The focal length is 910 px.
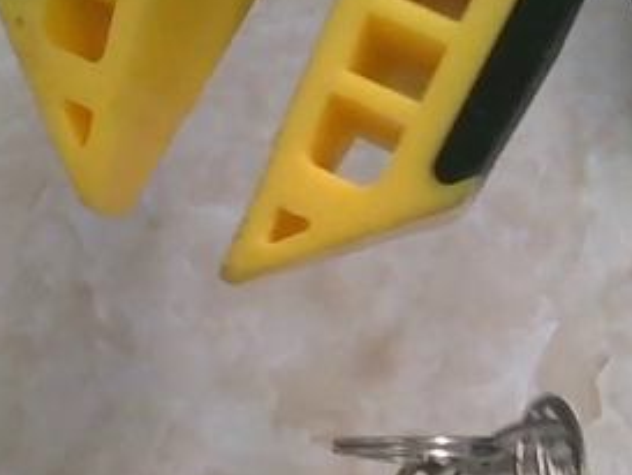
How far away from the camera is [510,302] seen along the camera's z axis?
0.395 metres

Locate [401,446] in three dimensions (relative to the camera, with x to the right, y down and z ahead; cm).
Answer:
(3.3, 8.2, 35.8)

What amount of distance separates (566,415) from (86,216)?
0.249m

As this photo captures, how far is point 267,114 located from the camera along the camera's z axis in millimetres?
486

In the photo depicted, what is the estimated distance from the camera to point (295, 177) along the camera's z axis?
4.77 inches

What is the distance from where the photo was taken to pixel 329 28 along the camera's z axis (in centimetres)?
11.4

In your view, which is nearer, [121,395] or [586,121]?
[121,395]

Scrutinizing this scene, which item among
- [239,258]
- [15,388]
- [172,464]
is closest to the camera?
[239,258]

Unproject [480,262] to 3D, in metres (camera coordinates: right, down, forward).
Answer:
(0.072, 0.012, 0.410)

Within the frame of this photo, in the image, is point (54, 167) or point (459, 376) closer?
point (459, 376)

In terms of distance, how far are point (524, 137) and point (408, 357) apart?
0.442ft

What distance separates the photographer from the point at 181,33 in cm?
13.7

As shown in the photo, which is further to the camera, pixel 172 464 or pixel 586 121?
pixel 586 121

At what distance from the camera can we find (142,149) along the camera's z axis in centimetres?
14.1

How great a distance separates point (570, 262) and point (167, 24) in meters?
0.307

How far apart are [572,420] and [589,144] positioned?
0.147 m

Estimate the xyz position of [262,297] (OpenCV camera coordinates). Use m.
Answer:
(-0.025, 0.028, 0.413)

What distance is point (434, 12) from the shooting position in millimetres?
111

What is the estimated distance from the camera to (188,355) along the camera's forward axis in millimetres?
399

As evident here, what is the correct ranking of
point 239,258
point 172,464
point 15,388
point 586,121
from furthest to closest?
1. point 586,121
2. point 15,388
3. point 172,464
4. point 239,258

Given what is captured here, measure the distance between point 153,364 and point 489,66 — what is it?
0.312 m

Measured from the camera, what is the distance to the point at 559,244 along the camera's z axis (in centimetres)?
41.1

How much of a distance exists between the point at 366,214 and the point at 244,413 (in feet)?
0.893
